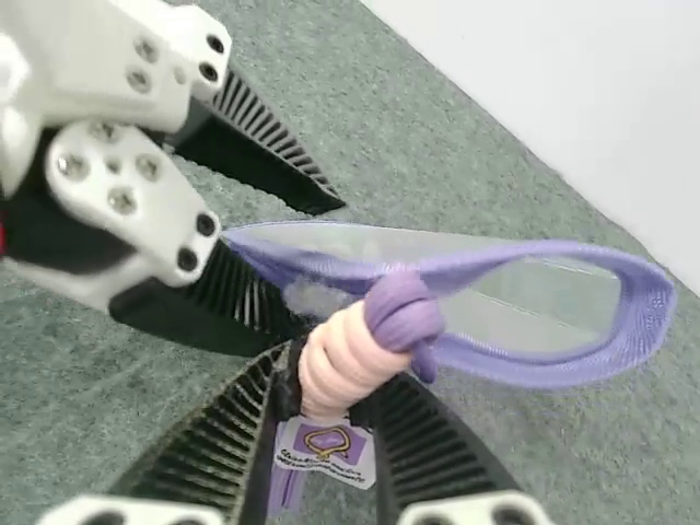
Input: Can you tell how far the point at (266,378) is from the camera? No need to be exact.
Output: 11 cm
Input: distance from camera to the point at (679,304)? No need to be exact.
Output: 47 cm
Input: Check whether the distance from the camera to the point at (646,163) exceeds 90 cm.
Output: no
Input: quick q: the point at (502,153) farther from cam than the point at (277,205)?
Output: yes
